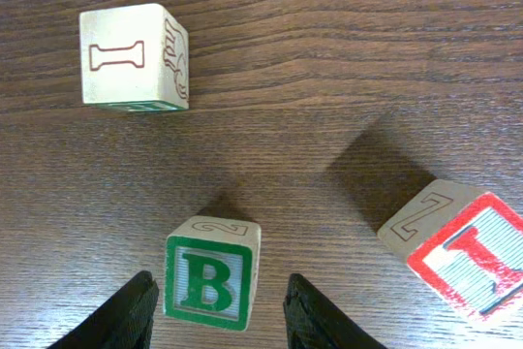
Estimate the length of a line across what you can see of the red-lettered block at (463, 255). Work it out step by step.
Real size ≈ 3.0 cm
Edges: (434, 288), (508, 207)
Size in the image = sqrt((508 - 434)^2 + (288 - 207)^2) = 110 px
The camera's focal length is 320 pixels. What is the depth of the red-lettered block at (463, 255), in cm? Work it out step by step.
Distance from the camera = focal length * real size / size in the image = 320 * 3.0 / 110 = 8.7 cm
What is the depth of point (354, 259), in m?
0.12
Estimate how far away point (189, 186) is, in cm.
13.6
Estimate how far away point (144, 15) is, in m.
0.10
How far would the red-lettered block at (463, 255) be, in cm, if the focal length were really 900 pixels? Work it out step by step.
Distance from the camera = focal length * real size / size in the image = 900 * 3.0 / 110 = 24.5 cm
